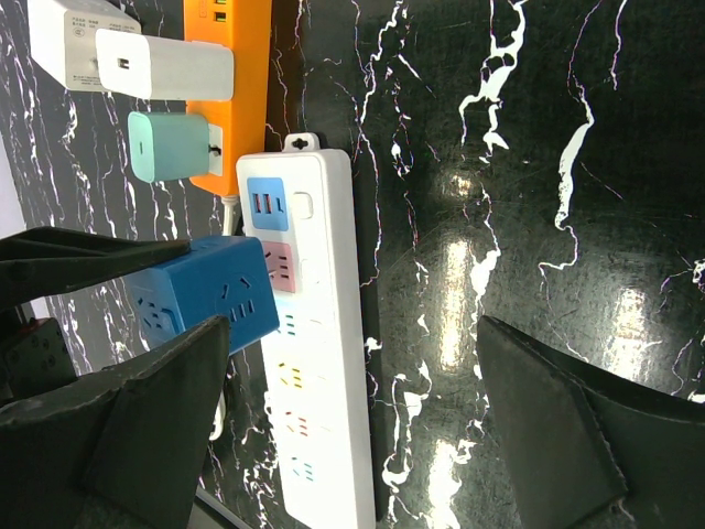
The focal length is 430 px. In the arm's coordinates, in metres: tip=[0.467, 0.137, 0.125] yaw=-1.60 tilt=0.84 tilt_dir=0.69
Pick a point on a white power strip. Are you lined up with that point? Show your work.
White power strip: at (297, 190)
Where the gripper would land if lowered vertically: (475, 257)
Offset right in the image ~ -0.100 m
Offset up in the image ~ 0.034 m
Image right, in the arm's axes = (cos(yaw), sin(yaw)) = (cos(-1.60), sin(-1.60)) = (-0.029, -1.000)
Image up, in the arm's axes = (-sin(yaw), cos(yaw)) = (1.000, -0.029)
Move = offset right * image right + offset up * image up = -0.100 * (-0.029, -1.000) + 0.034 * (1.000, -0.029) = (0.037, 0.099) m
Goal = tip + move = (0.467, 0.137) + (0.037, 0.099) = (0.504, 0.236) m
Length of the move = sqrt(0.037**2 + 0.099**2) = 0.106 m
Lined up (within 0.02 m)? 0.106 >= 0.02, so no
